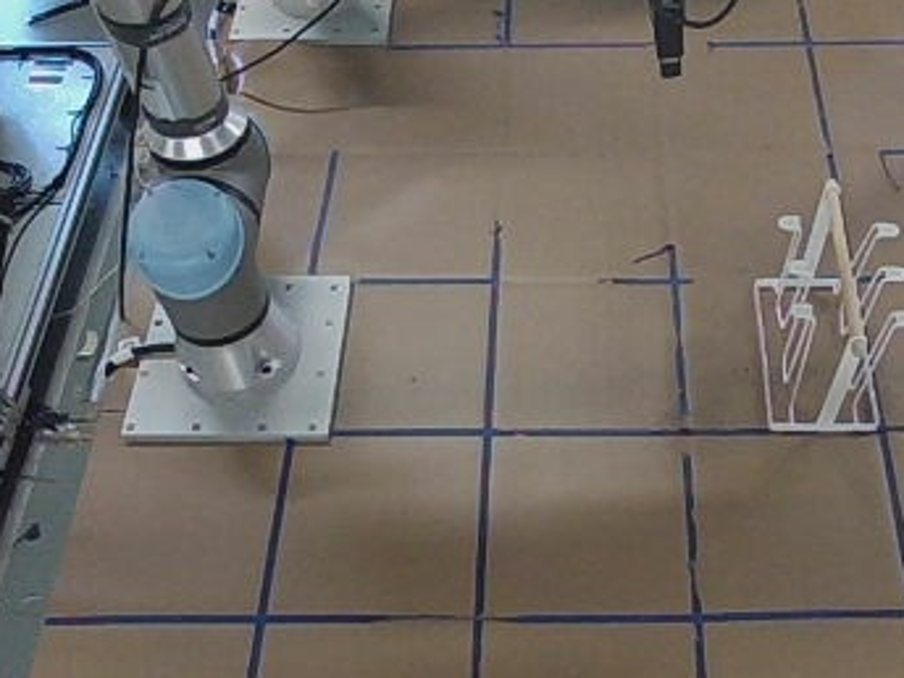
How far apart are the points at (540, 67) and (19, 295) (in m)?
1.36
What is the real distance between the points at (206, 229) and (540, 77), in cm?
68.1
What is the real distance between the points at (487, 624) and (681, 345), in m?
0.44
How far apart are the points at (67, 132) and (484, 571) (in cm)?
198.9
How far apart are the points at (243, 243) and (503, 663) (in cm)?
53.4
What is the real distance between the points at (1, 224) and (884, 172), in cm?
195.8
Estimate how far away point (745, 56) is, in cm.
152.3
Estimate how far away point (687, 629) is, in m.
1.05
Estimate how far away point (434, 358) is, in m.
1.24
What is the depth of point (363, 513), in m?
1.13
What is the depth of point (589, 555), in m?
1.10
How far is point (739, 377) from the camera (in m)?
1.22
